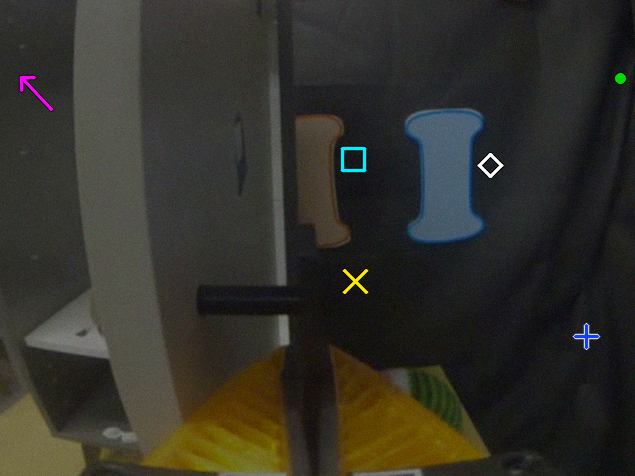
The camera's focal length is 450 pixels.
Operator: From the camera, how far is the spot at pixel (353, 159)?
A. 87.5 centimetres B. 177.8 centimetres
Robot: A
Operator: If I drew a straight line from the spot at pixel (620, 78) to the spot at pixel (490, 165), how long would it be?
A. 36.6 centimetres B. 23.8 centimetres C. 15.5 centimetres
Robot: A
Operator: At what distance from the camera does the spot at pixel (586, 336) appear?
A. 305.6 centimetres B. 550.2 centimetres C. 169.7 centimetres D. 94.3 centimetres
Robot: D
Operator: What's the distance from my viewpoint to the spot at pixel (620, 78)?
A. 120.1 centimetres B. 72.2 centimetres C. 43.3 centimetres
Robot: B
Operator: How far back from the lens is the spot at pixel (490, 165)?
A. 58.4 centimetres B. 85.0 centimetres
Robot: B
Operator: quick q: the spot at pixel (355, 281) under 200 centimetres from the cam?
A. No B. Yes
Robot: B
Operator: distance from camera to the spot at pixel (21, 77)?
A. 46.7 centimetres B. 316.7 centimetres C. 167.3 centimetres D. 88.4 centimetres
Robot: A
